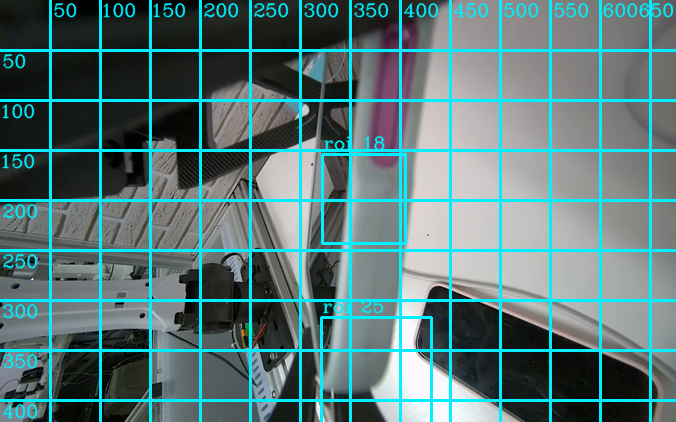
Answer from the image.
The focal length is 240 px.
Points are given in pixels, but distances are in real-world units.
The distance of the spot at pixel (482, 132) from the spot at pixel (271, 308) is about 39.4 centimeters.
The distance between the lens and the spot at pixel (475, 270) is 24.0 centimeters.
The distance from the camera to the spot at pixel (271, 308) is 41.4 centimeters.
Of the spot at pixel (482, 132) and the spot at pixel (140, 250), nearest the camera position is the spot at pixel (482, 132).
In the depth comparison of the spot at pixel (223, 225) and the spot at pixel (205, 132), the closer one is the spot at pixel (205, 132).
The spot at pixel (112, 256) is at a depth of 59.4 centimeters.
